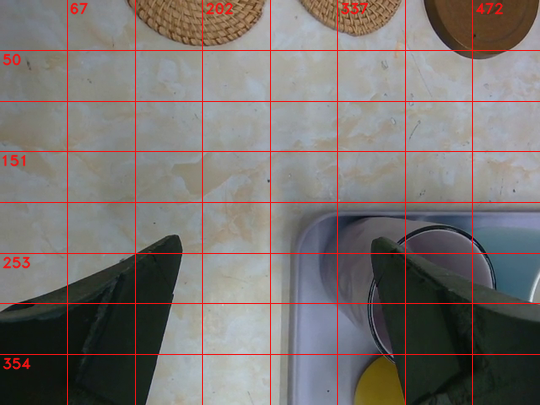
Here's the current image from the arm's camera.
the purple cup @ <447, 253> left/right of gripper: right
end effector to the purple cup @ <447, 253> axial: 3.5 cm
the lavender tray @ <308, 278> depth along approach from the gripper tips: 4.4 cm
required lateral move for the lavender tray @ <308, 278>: right
